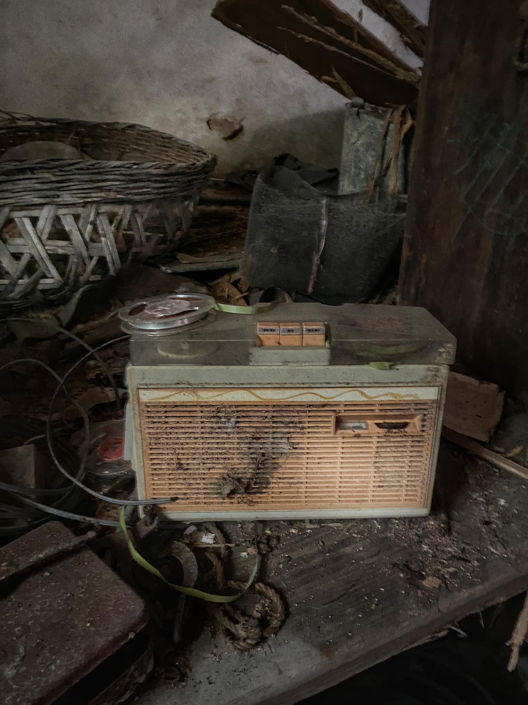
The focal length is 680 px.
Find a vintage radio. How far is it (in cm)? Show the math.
Pixel: (286, 409)
Opposite edges: (132, 404), (441, 415)
Size in the image = √((441 - 132)² + (415 - 404)²) = 309 px
Real size ≈ 26.8 cm
Depth = focal length × real size / size in the image = 680 × 26.8 / 309 = 59.0 cm
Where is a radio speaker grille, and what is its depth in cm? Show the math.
Pixel: (287, 455)
Opposite edges: (143, 453), (429, 455)
Size in the image = √((429 - 143)² + (455 - 453)²) = 286 px
Real size ≈ 25.2 cm
Depth = focal length × real size / size in the image = 680 × 25.2 / 286 = 59.9 cm
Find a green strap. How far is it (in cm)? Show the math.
Pixel: (179, 587)
Opposite edges: (119, 522), (237, 597)
Size in the image = √((237 - 119)² + (597 - 522)²) = 140 px
Real size ≈ 11.7 cm
Depth = focal length × real size / size in the image = 680 × 11.7 / 140 = 56.8 cm
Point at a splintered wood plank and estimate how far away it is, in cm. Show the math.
Pixel: (472, 406)
Opposite edges: (450, 372), (491, 436)
Size in the image = √((491 - 450)² + (436 - 372)²) = 76 px
Real size ≈ 9.0 cm
Depth = focal length × real size / size in the image = 680 × 9.0 / 76 = 80.5 cm
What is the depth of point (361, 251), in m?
0.956
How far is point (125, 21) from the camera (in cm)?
117.8
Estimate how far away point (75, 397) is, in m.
0.827
